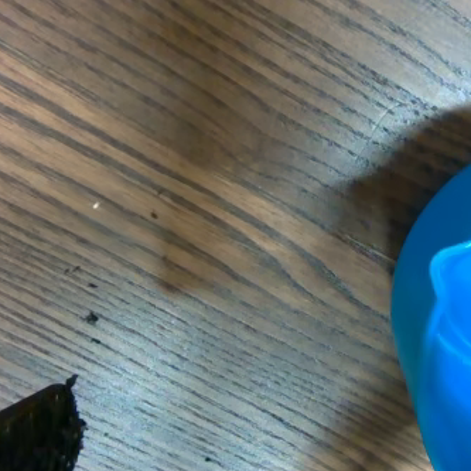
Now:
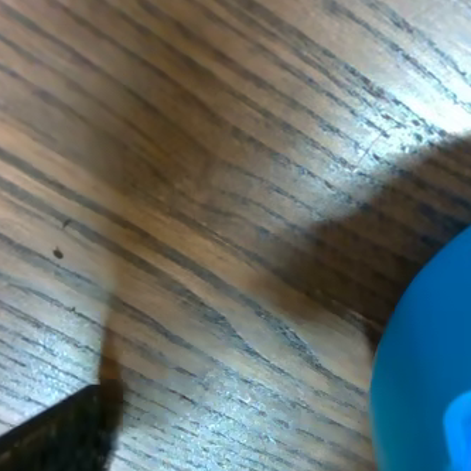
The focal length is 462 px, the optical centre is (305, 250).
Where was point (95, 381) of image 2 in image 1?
[180, 315]
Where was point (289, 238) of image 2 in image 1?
[323, 195]
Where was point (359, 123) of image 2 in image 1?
[371, 105]
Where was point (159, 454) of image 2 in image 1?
[229, 375]
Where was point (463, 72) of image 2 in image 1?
[446, 62]
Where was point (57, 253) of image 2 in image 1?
[153, 215]
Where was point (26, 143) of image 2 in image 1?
[132, 134]
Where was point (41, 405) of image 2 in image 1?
[141, 335]
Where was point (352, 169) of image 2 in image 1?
[368, 139]
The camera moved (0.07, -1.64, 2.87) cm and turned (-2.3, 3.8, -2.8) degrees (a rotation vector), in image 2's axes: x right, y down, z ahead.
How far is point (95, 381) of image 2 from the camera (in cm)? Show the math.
Same point in image 1: (180, 315)
Lens distortion: small
With the camera's turn undone = (180, 315) rotated by (2.3, -3.8, 2.8) degrees = (144, 290)
Shift in y = 290 − 381 = -91 px
Pixels from centre = 290 − 250 = 40 px
Depth = (focal length × move down − pixels from centre × move ahead) ÷ shift = (462 × (-1.64) − 40 × 2.87) ÷ (-91) = (-757.68 − 114.8) ÷ (-91) = -872.48 ÷ (-91) = 9.6 cm
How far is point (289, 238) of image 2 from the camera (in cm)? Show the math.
Same point in image 1: (323, 195)
Lens distortion: small
With the camera's turn undone = (323, 195) rotated by (2.3, -3.8, 2.8) degrees = (296, 176)
Shift in y = 176 − 238 = -62 px
Pixels from centre = 176 − 250 = -74 px
Depth = (focal length × move down − pixels from centre × move ahead) ÷ shift = (462 × (-1.64) − (-74) × 2.87) ÷ (-62) = (-757.68 − (-212.38)) ÷ (-62) = -545.3 ÷ (-62) = 8.8 cm
